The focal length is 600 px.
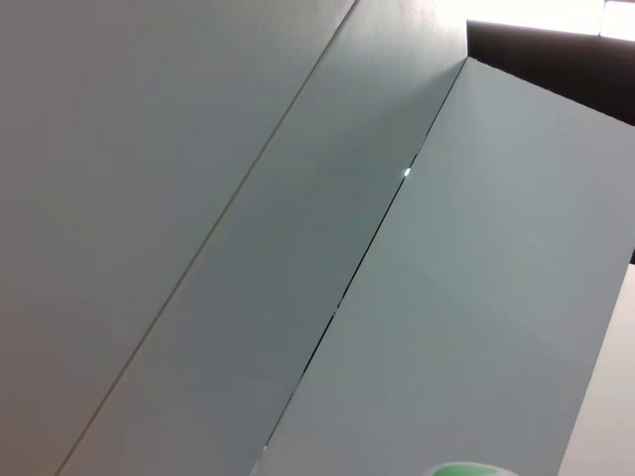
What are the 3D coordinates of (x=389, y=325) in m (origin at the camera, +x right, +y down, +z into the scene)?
(0.124, 0.135, 0.952)

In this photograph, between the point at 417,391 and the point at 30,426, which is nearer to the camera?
the point at 30,426

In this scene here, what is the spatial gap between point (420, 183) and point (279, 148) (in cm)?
44.2

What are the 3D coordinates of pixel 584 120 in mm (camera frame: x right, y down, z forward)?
(477, -209, 1062)

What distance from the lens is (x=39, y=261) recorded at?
0.434 meters

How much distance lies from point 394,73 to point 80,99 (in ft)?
1.825

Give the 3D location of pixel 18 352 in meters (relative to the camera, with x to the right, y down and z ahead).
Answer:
(-0.212, 0.082, 0.442)

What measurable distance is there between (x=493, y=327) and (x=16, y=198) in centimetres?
72.9

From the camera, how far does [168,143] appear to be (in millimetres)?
513

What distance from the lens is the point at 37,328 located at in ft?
1.481

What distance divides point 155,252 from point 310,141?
266 millimetres

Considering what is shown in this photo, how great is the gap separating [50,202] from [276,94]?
0.283m

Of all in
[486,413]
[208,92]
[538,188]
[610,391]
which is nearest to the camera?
[208,92]

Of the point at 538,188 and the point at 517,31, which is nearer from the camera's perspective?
the point at 538,188

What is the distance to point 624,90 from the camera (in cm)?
315.5

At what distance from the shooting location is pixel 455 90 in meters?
1.122

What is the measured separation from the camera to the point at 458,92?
44.08 inches

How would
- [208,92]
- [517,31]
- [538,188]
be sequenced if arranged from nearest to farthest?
[208,92], [538,188], [517,31]

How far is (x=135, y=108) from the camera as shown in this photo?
471mm

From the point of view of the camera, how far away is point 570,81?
333.4cm

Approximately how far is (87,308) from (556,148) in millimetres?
847

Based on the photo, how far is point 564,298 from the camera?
93.8 cm

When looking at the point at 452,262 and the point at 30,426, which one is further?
the point at 452,262
